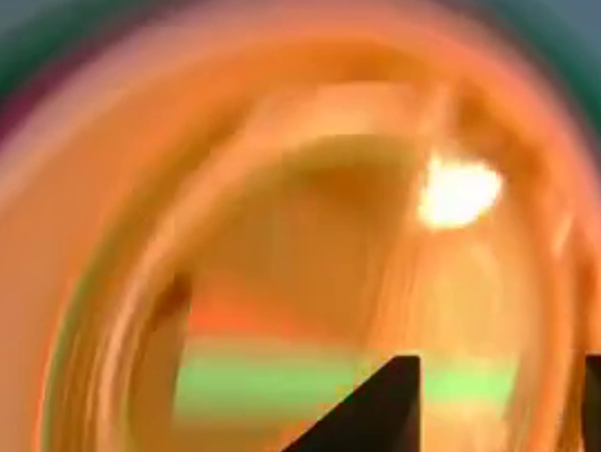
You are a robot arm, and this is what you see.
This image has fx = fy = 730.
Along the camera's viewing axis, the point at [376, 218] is 18.2 centimeters out.
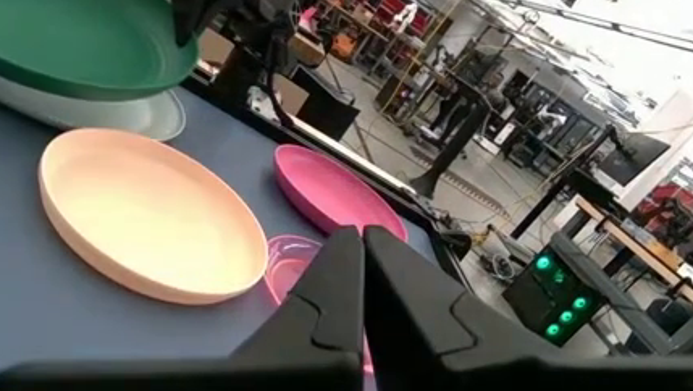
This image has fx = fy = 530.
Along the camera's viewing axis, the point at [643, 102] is 436.9 centimeters out.
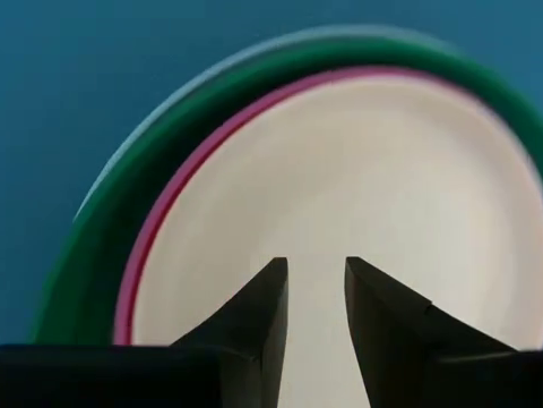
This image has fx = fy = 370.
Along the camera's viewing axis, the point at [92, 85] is 14.0 centimeters out.
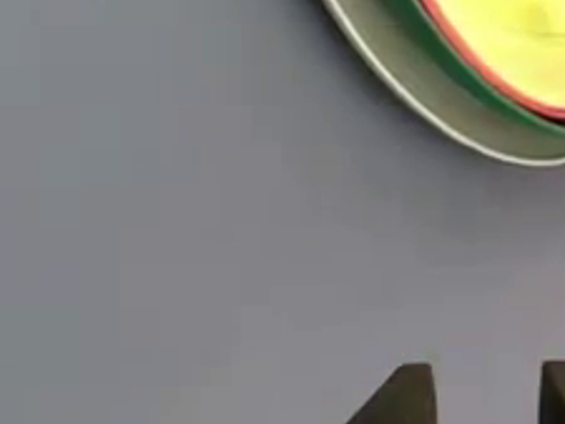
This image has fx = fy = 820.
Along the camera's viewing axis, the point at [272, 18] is 32.8 centimeters out.
